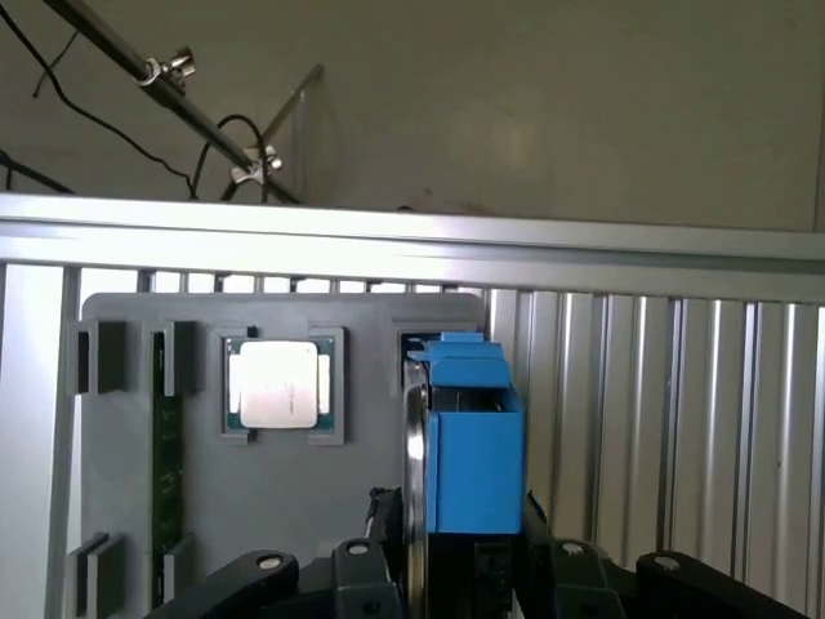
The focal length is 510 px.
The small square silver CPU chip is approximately 1.5in in width.
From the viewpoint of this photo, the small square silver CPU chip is 9.8in away.
